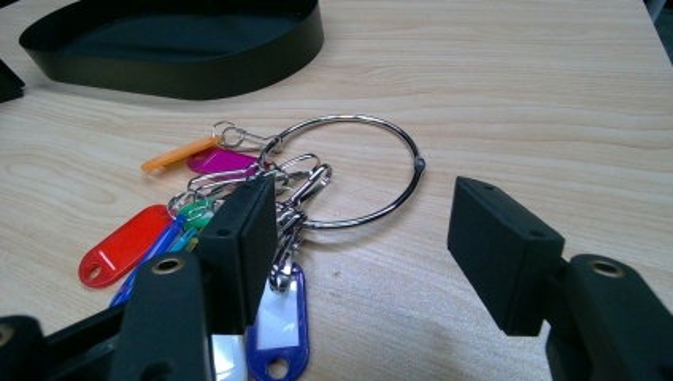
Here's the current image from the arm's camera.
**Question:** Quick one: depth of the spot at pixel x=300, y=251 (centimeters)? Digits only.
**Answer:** 14.9

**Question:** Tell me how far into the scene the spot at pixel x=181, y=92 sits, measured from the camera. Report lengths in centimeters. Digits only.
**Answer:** 24.8

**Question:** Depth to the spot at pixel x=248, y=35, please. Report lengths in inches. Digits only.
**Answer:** 12.5

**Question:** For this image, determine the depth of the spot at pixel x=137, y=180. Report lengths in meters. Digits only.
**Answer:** 0.197

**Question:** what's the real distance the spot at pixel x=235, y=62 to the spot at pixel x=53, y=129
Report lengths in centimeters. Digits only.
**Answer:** 14.7

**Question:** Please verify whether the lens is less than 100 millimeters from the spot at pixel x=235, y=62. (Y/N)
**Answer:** N

